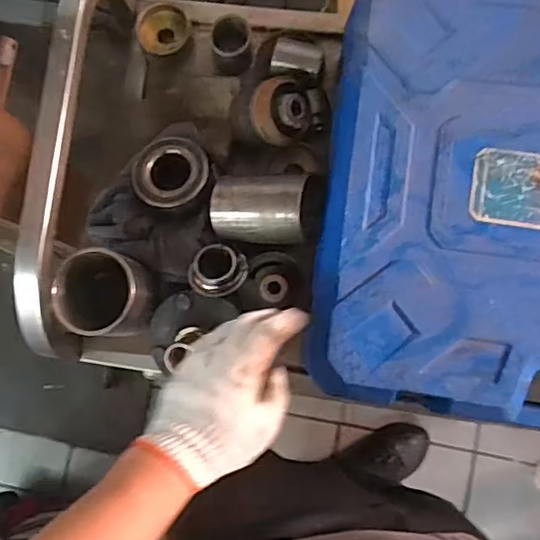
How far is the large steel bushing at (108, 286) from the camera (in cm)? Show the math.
Edges: (50, 291), (152, 291)
Real size ≈ 10.6 cm
Size in pixels = 152 - 50 = 102 px
Focal length ≈ 580 px
Distance from the camera = focal length · real size / size in pixels = 580 · 10.6 / 102 = 60.3 cm
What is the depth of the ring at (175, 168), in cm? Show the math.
Edges: (130, 172), (210, 172)
Real size ≈ 8.6 cm
Size in pixels = 210 - 130 = 80 px
Distance from the camera = focal length · real size / size in pixels = 580 · 8.6 / 80 = 62.4 cm
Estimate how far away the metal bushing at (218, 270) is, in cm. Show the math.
Edges: (187, 270), (248, 270)
Real size ≈ 6.4 cm
Size in pixels = 248 - 187 = 61 px
Distance from the camera = focal length · real size / size in pixels = 580 · 6.4 / 61 = 60.9 cm
